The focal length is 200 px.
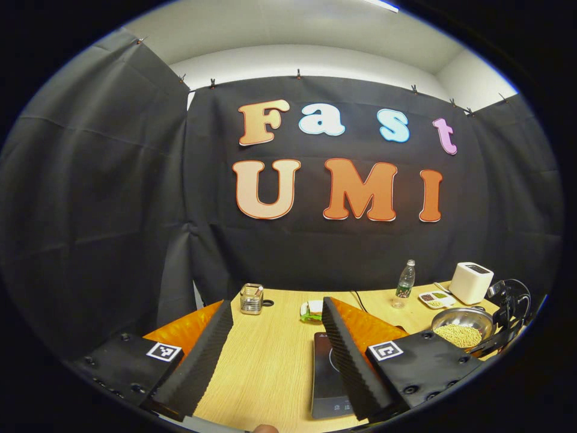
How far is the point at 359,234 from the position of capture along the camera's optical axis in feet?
2.85

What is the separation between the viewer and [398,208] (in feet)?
2.77

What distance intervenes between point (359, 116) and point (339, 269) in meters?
0.92

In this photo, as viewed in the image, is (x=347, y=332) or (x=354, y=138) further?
(x=354, y=138)

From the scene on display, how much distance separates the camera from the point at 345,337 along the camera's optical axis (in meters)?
0.08

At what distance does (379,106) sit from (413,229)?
0.80 meters

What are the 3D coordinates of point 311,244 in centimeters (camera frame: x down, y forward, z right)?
(15.0, 89.7, 11.1)

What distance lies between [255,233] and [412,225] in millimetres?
805

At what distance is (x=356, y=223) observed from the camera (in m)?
0.87

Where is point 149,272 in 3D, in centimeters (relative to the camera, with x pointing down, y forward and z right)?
(27.7, 63.9, -59.9)

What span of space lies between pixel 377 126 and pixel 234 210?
926 mm

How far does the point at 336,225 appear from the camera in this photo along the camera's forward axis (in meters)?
0.88

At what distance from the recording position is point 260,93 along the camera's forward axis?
932 mm

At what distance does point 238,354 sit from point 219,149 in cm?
106.5

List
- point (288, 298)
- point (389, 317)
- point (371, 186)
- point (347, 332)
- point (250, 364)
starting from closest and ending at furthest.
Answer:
point (347, 332) < point (250, 364) < point (389, 317) < point (288, 298) < point (371, 186)

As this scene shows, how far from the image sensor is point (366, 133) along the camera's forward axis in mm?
864

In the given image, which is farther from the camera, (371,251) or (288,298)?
(371,251)

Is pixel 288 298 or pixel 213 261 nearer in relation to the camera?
pixel 288 298

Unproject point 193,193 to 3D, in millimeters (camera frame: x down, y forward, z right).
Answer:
(-149, 971, -525)

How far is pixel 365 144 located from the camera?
0.86 meters

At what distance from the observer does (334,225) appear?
88.4cm

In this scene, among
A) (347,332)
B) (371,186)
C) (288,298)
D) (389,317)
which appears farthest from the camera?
(371,186)

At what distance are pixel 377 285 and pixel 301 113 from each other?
3.625 feet
